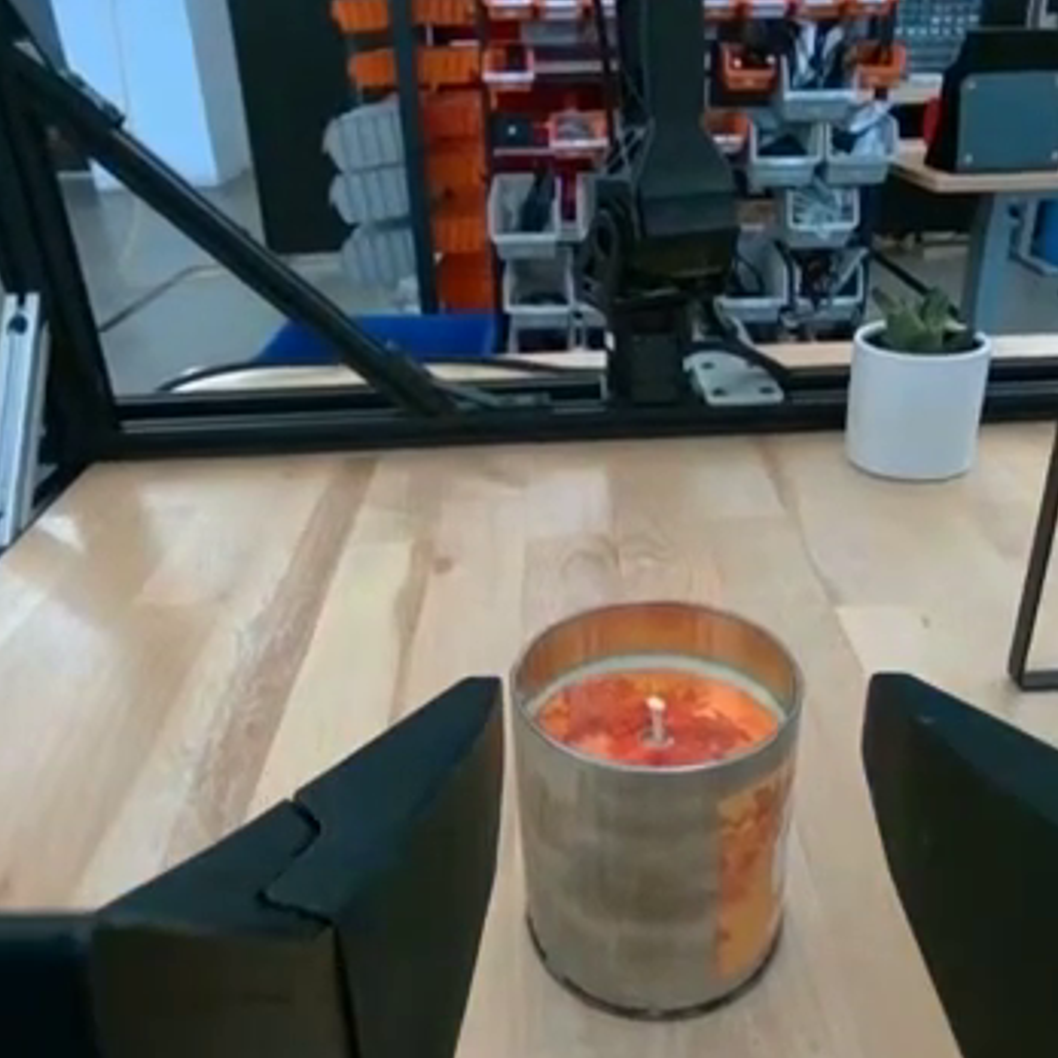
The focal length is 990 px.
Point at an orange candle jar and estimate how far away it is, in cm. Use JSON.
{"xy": [654, 800], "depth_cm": 22.6}
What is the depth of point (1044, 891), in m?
0.072
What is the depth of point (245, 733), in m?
0.377
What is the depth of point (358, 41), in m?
2.401
